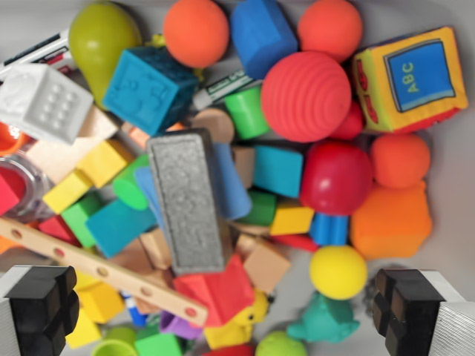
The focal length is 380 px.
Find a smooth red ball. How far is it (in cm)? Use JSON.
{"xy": [337, 178], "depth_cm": 36.1}
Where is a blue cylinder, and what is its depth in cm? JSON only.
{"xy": [231, 182], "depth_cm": 33.9}
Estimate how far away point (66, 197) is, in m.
0.378
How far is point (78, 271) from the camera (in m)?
0.414
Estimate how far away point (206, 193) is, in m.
0.317
